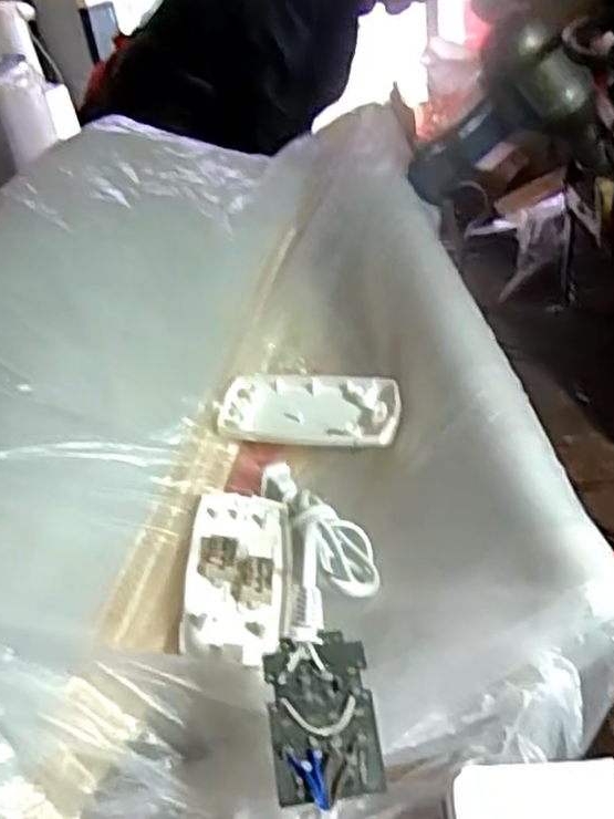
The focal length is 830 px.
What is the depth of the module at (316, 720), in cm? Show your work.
Edges: (307, 642), (328, 810)
Real span ≈ 6.5 cm
Span in the image = √((328 - 307)² + (810 - 642)²) = 169 px
Distance = focal length × real span / span in the image = 830 × 6.5 / 169 = 31.9 cm
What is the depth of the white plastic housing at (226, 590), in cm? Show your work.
Edges: (245, 495), (229, 663)
Real span ≈ 8.7 cm
Span in the image = √((245 - 229)² + (663 - 495)²) = 169 px
Distance = focal length × real span / span in the image = 830 × 8.7 / 169 = 42.7 cm
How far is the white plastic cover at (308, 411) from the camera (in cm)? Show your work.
Edges: (218, 407), (401, 414)
Real span ≈ 11.1 cm
Span in the image = √((401 - 218)² + (414 - 407)²) = 183 px
Distance = focal length × real span / span in the image = 830 × 11.1 / 183 = 50.3 cm
